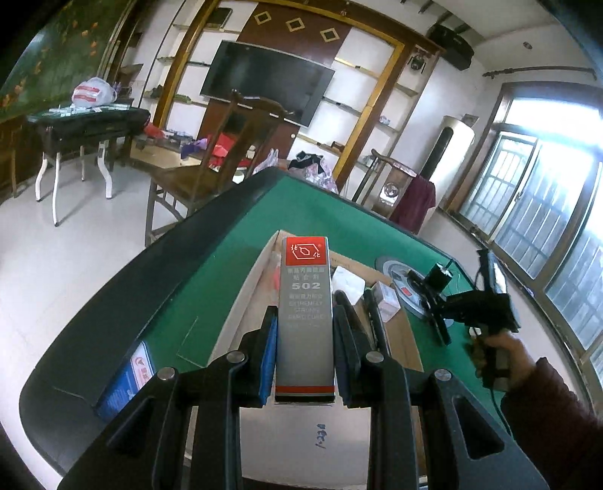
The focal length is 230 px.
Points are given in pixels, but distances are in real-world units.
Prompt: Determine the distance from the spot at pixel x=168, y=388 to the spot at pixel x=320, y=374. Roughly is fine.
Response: I'd say 60 mm.

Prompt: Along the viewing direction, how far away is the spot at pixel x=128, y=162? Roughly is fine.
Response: The spot at pixel x=128, y=162 sits about 1754 mm away.

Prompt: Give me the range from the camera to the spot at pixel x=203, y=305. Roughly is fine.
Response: About 210 mm from the camera.

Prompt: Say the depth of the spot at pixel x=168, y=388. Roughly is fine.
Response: Looks like 56 mm.

